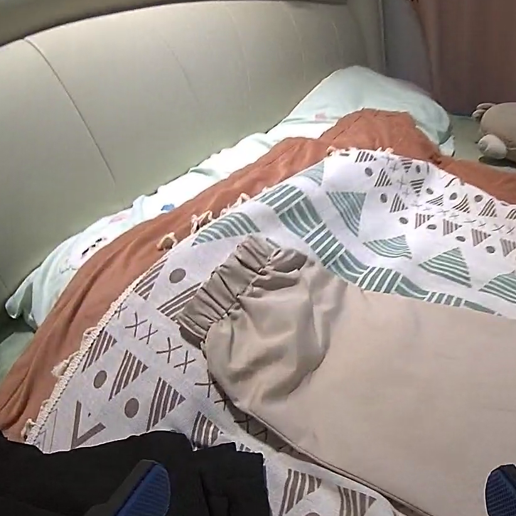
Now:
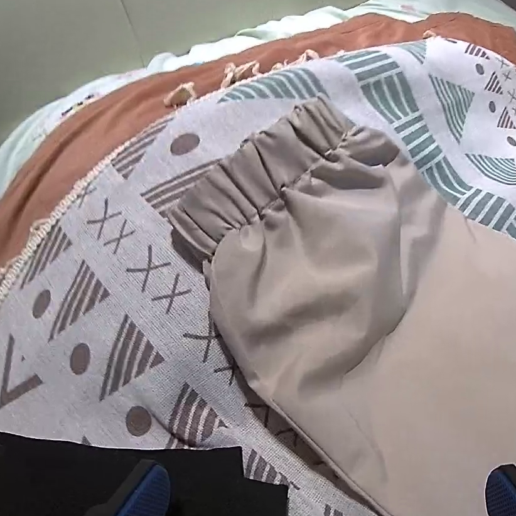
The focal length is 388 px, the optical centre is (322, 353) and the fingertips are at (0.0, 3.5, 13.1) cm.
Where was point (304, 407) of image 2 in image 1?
[266, 411]
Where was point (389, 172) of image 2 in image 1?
[301, 273]
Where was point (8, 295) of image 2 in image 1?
[73, 377]
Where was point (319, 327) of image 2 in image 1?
[269, 368]
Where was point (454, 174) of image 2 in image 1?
[354, 260]
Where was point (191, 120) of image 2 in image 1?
[178, 259]
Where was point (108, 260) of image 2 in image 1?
[143, 348]
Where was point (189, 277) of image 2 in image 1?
[194, 352]
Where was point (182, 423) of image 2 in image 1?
[199, 435]
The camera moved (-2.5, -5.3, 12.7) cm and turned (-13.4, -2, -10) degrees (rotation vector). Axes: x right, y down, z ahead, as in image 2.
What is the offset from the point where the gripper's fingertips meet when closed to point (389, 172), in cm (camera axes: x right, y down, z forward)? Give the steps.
Match in image 1: (301, 273)
Lens distortion: too large to triangulate
Depth by eye: about 21.8 cm
Right of the camera: about 4.1 cm
Down from the camera: about -11.2 cm
From the fingertips = (right, down, depth) - fingertips = (4.1, -11.2, 21.8) - (0.0, 3.5, 13.1) = (4.1, -14.7, 8.7) cm
Between the fingers? no
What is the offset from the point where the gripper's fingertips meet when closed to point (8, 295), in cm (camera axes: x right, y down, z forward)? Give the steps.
Match in image 1: (73, 377)
Lens distortion: too large to triangulate
Depth by eye: about 17.6 cm
Right of the camera: about -19.1 cm
Down from the camera: about -3.5 cm
From the fingertips = (right, down, depth) - fingertips = (-19.1, -3.5, 17.6) - (0.0, 3.5, 13.1) = (-19.1, -7.0, 4.5) cm
Between the fingers? no
